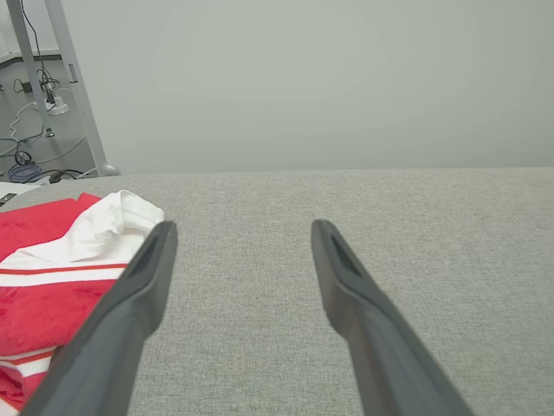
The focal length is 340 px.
> How far is the spot at pixel x=308, y=141 away from the spot at pixel x=546, y=254, in inches? Tell me briefly.
17.2 in or so.
> does the spot at pixel x=185, y=119 exceed 17 in in distance from the camera
Answer yes or no.
yes
> Quick one: the spot at pixel x=23, y=136 or the spot at pixel x=286, y=247, which is farther out from the camera? Answer in a sentence.
The spot at pixel x=23, y=136 is further away.
> Given the spot at pixel x=546, y=254 and the spot at pixel x=308, y=141, return the one farther from the camera. Answer in a sentence.
The spot at pixel x=308, y=141 is the more distant one.
> What's the range from the camera to the spot at pixel x=221, y=340, in inches? Tell me briefly.
Around 9.6 in.
> The spot at pixel x=94, y=348 is how far from the camera, in inches? Tell me briefly.
2.4 in or so.
